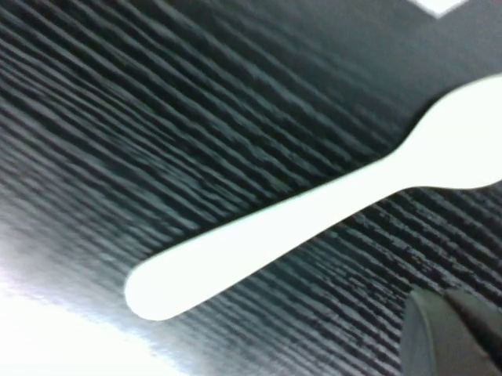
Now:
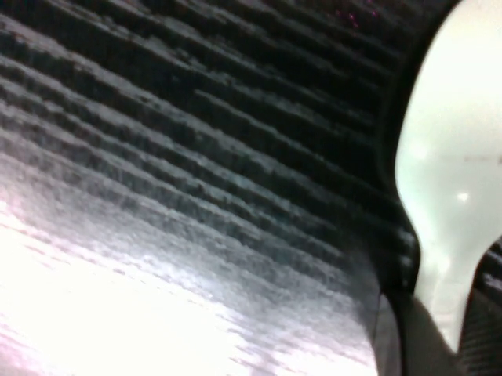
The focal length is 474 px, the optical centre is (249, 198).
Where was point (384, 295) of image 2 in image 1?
on the gripper
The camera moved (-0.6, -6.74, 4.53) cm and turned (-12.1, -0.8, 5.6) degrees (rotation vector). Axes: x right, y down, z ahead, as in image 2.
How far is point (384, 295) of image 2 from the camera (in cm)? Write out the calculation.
Same point in image 1: it moves with the camera, so can't triangulate
Depth by eye ≈ 11.3 cm
